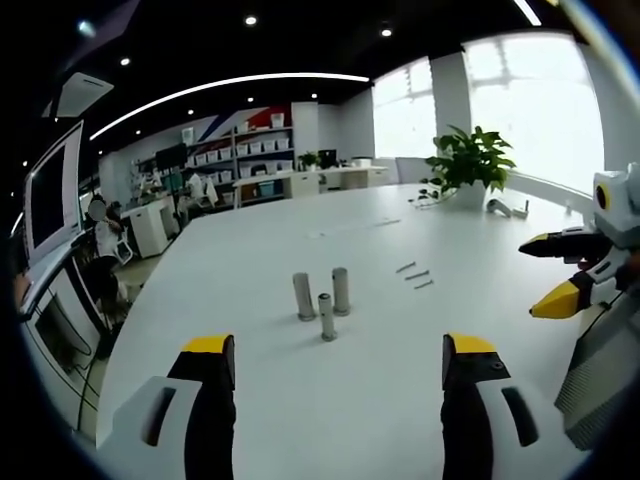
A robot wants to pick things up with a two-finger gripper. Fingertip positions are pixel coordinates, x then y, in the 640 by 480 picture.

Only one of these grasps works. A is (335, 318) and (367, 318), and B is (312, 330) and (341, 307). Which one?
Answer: B

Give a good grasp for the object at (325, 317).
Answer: [[310, 319], [342, 316]]

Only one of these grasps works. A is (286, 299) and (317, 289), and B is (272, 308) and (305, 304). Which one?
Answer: A

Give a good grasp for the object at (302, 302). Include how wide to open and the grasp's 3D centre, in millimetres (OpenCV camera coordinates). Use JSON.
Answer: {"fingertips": [[287, 299], [319, 293]], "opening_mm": 41, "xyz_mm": [-38, 66, 262]}

